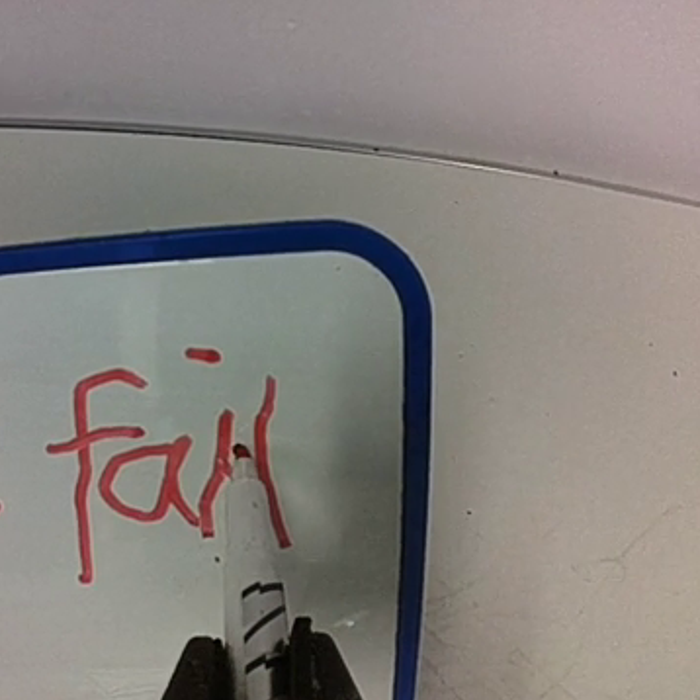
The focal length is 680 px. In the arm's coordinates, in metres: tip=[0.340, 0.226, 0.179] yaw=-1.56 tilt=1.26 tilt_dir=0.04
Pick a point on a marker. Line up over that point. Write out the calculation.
Marker: at (259, 626)
Spot straight below the gripper: (269, 666)
Error right in the picture ≈ 0.000 m
Error up in the picture ≈ 0.003 m
Picture right, in the arm's axes = (cos(yaw), sin(yaw)) = (cos(-1.56), sin(-1.56)) = (0.011, -1.000)
Picture up, in the arm's axes = (-sin(yaw), cos(yaw)) = (1.000, 0.011)
Move = error right * picture right + error up * picture up = 0.000 * (0.011, -1.000) + 0.003 * (1.000, 0.011) = (0.003, 0.000) m
New position = tip + move = (0.340, 0.226) + (0.003, 0.000) = (0.343, 0.226) m
Length of the move = sqrt(0.003^2 + 0.000^2) = 0.003 m
Lined up before the move (within 0.02 m)? 0.003 < 0.02, so yes
